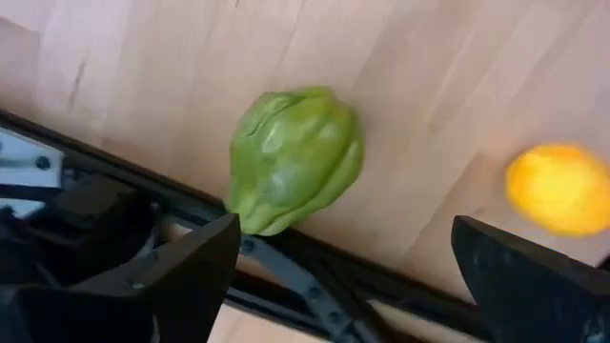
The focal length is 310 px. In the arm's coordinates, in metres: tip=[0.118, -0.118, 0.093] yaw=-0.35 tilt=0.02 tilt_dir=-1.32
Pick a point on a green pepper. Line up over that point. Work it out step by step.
Green pepper: at (296, 157)
Where the gripper would land: (326, 174)
Error right in the picture ≈ -0.015 m
Error up in the picture ≈ 0.009 m
Picture right, in the arm's axes = (cos(yaw), sin(yaw)) = (cos(-0.35), sin(-0.35)) = (0.939, -0.343)
Picture up, in the arm's axes = (-sin(yaw), cos(yaw)) = (0.343, 0.939)
Move = error right × picture right + error up × picture up = -0.015 × (0.939, -0.343) + 0.009 × (0.343, 0.939) = (-0.011, 0.014) m
New position = tip + move = (0.118, -0.118) + (-0.011, 0.014) = (0.107, -0.104) m
Distance to move = √((-0.011)² + 0.014²) = 0.018 m
Lined up before the move (within 0.02 m)? 0.018 < 0.02, so yes
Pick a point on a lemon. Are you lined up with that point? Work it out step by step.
Lemon: at (562, 187)
Where the gripper would land: (326, 174)
Error right in the picture ≈ 0.135 m
Error up in the picture ≈ -0.012 m
Picture right, in the arm's axes = (cos(yaw), sin(yaw)) = (cos(-0.35), sin(-0.35)) = (0.939, -0.343)
Picture up, in the arm's axes = (-sin(yaw), cos(yaw)) = (0.343, 0.939)
Move = error right × picture right + error up × picture up = 0.135 × (0.939, -0.343) + (-0.012) × (0.343, 0.939) = (0.123, -0.058) m
New position = tip + move = (0.118, -0.118) + (0.123, -0.058) = (0.241, -0.176) m
Distance to move = √(0.123² + (-0.058)²) = 0.136 m
Lined up (within 0.02 m)? 0.136 ≥ 0.02, so no
